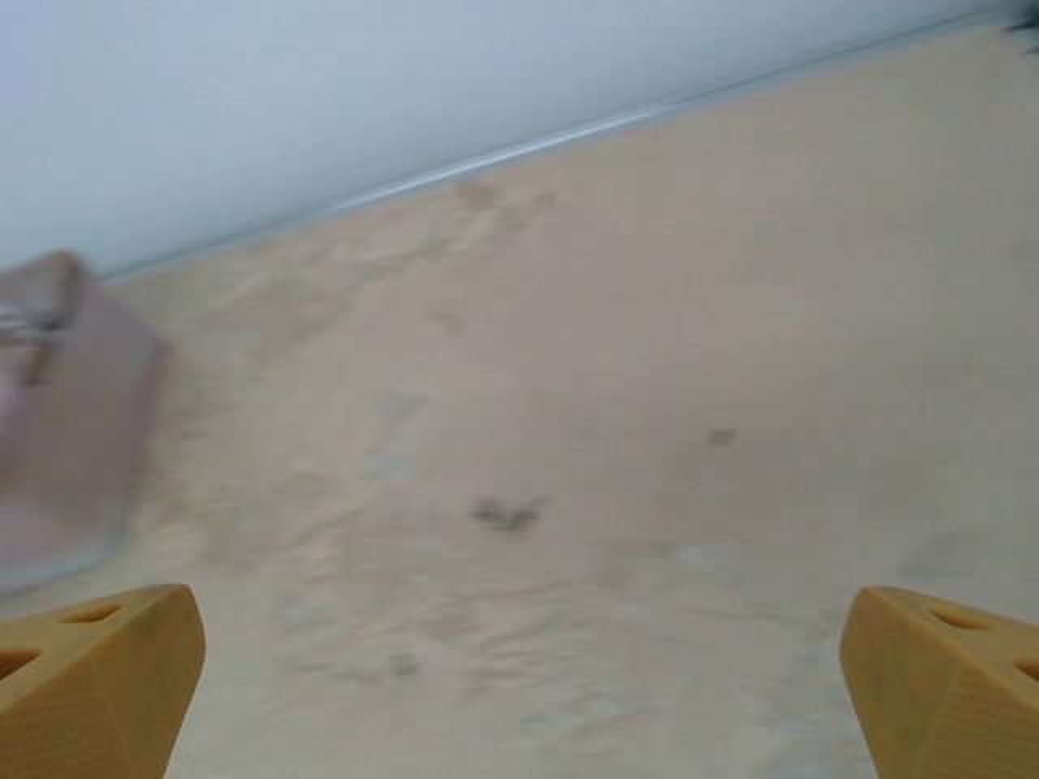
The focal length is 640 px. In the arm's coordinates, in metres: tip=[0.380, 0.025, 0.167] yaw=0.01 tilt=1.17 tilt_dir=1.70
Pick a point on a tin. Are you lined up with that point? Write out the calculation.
Tin: pixel (65, 422)
Where the gripper would land, going straight down: (656, 777)
Offset right in the picture ~ -0.277 m
Offset up in the picture ~ 0.161 m
Picture right, in the arm's axes = (cos(yaw), sin(yaw)) = (cos(0.01), sin(0.01)) = (1.000, 0.010)
Picture up, in the arm's axes = (-sin(yaw), cos(yaw)) = (-0.010, 1.000)
Move = offset right * picture right + offset up * picture up = -0.277 * (1.000, 0.010) + 0.161 * (-0.010, 1.000) = (-0.279, 0.158) m
Target = tip + move = (0.380, 0.025) + (-0.279, 0.158) = (0.101, 0.183) m
Distance to move = sqrt((-0.279)**2 + 0.158**2) = 0.321 m
Lined up (within 0.02 m)? 0.321 >= 0.02, so no
